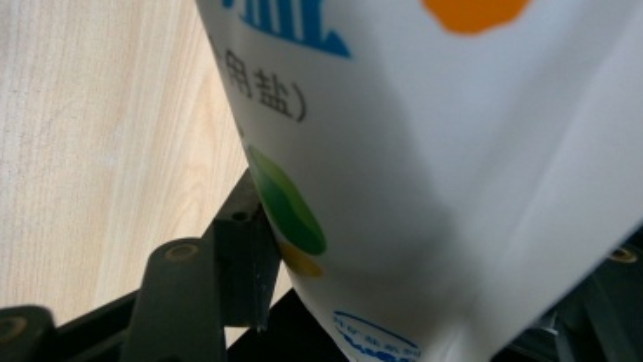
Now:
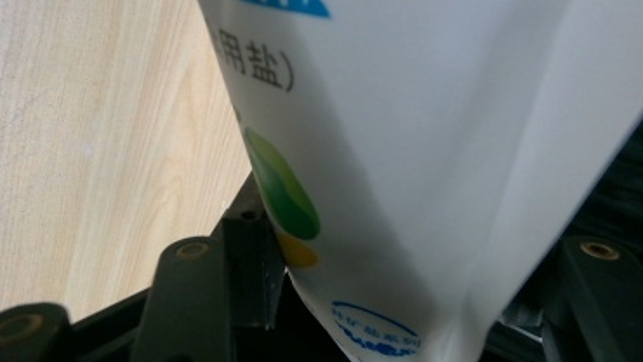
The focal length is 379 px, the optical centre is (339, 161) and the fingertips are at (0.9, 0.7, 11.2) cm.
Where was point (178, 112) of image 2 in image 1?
[197, 119]
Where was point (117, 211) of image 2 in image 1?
[141, 219]
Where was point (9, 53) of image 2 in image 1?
[34, 67]
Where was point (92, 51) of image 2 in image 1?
[113, 61]
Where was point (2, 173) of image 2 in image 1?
[31, 186]
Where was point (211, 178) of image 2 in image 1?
[231, 183]
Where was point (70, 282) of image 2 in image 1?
[98, 292]
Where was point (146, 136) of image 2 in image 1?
[167, 144]
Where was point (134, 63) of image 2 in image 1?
[154, 72]
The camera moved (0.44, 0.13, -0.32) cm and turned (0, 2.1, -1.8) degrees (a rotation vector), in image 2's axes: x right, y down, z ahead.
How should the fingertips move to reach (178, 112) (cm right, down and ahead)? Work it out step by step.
In image 1: (197, 119)
Lens distortion: small
Corrected for the turn = (197, 119) rotated by (0, -2.1, 1.8) degrees = (182, 114)
Shift in x = 182 - 178 = 4 px, too small to triangulate
Estimated depth ≈ 23.2 cm
Right of the camera = (x - centre x) × depth / focal length = (178 - 339) × 23.2 / 379 = -9.9 cm
Down from the camera = (y - centre y) × depth / focal length = (112 - 161) × 23.2 / 379 = -3.0 cm
Offset = (right, down, depth) - fingertips = (-9.9, -3.0, 23.2) - (0.9, 0.7, 11.2) = (-10.8, -3.7, 12.0) cm
Would the fingertips close on that exact spot? no
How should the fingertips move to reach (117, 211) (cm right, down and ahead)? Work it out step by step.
In image 1: (141, 219)
Lens distortion: small
Corrected for the turn = (141, 219) rotated by (0, -2.1, 1.8) degrees = (121, 214)
Shift in x = 121 - 117 = 4 px, too small to triangulate
Estimated depth ≈ 21.7 cm
Right of the camera ≈ -12.9 cm
Down from the camera ≈ 2.9 cm
Offset = (right, down, depth) - fingertips = (-12.9, 2.9, 21.7) - (0.9, 0.7, 11.2) = (-13.8, 2.2, 10.5) cm
Would the fingertips close on that exact spot? no
